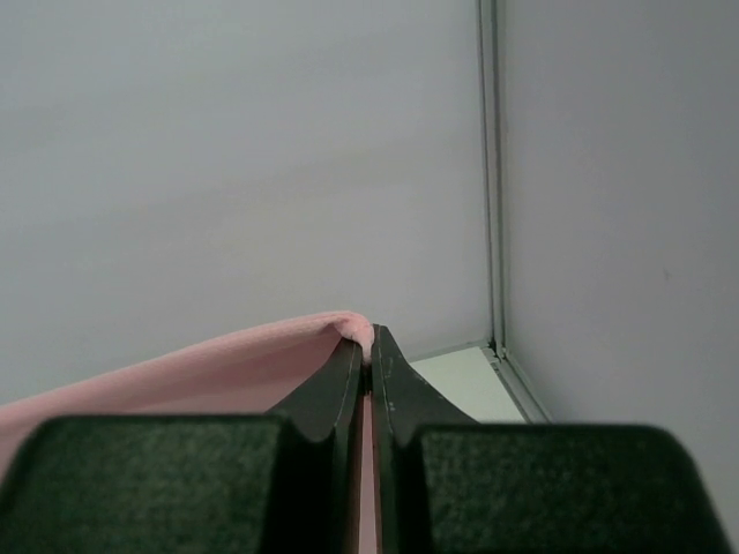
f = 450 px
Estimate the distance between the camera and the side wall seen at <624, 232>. 0.480 metres
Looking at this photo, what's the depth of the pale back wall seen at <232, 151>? 0.663 metres
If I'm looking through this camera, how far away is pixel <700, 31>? 0.346 metres
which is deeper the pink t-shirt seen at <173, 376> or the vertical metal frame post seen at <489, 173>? the vertical metal frame post
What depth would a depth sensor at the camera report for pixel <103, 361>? 0.780 metres
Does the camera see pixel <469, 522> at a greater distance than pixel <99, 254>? no
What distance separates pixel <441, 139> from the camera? 0.715 metres
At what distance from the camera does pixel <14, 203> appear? 0.637 metres
